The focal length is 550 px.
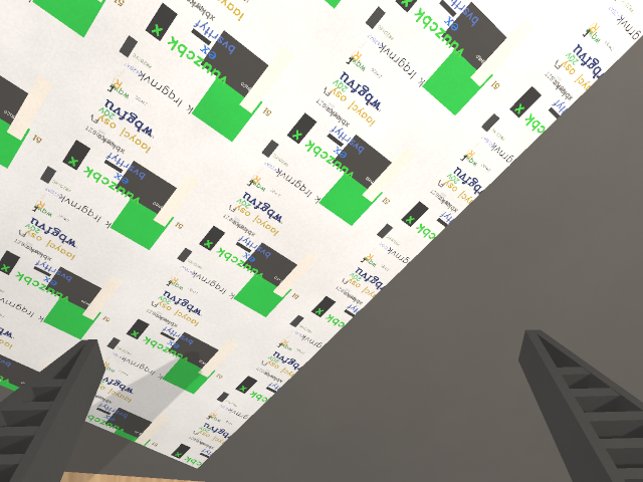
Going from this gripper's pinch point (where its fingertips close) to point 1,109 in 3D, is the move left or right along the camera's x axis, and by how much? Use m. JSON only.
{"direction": "left", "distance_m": 0.097}

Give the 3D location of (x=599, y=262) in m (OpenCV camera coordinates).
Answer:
(0.109, 0.008, 0.215)

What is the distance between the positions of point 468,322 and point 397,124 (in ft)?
0.30

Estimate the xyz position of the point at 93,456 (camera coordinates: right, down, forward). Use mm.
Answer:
(-105, 99, 252)

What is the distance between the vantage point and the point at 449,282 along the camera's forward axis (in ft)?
0.71

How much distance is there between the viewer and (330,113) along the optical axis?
17.7 centimetres

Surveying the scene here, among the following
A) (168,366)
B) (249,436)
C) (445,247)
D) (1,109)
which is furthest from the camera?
(249,436)

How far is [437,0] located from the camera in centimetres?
16.1

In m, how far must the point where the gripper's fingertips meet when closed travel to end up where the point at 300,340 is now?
0.09

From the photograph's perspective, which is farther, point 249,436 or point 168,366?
point 249,436

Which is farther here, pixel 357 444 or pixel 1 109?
pixel 357 444

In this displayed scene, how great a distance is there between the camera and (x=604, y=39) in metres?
0.17

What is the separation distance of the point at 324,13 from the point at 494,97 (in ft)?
0.20

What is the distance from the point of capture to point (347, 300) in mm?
216

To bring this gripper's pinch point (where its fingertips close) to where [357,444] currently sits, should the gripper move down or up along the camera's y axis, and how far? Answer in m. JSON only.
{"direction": "down", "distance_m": 0.070}

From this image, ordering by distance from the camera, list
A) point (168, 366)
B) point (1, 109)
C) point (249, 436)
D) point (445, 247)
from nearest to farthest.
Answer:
1. point (1, 109)
2. point (445, 247)
3. point (168, 366)
4. point (249, 436)

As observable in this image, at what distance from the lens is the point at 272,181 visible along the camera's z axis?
0.19 meters

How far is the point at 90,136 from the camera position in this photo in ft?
0.57

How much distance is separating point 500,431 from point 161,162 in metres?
0.20

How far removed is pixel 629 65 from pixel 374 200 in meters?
0.09

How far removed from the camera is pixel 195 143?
0.18 m

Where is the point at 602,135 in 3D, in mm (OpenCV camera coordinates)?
(96, -36, 187)

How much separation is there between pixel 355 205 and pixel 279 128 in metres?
0.04

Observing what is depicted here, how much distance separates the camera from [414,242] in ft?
0.67

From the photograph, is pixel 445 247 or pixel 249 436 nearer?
pixel 445 247

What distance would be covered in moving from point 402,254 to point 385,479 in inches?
5.27

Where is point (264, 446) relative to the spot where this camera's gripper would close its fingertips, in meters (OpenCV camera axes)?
(-0.025, 0.070, 0.124)
